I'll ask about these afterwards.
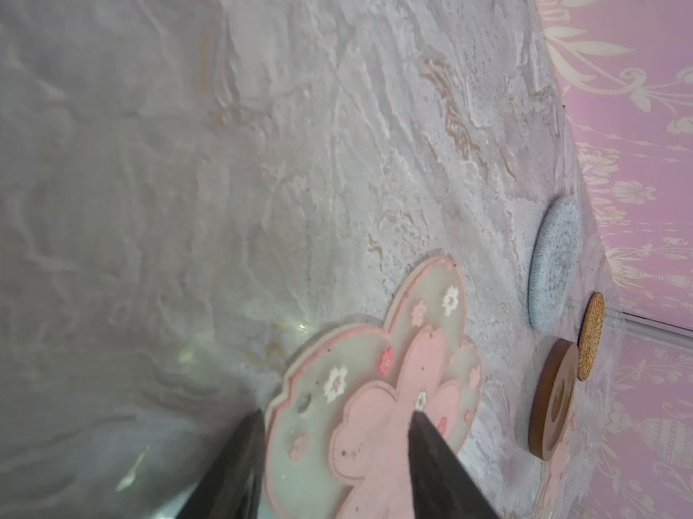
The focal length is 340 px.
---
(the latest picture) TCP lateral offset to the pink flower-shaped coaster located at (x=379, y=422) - right by 0.7 inches
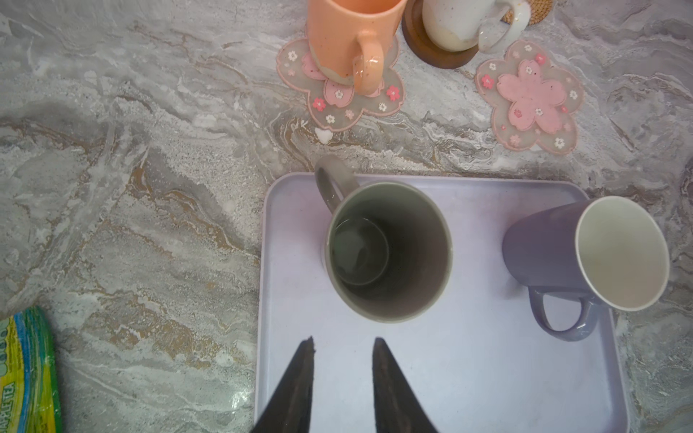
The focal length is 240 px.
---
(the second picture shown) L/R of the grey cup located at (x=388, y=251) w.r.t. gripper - right
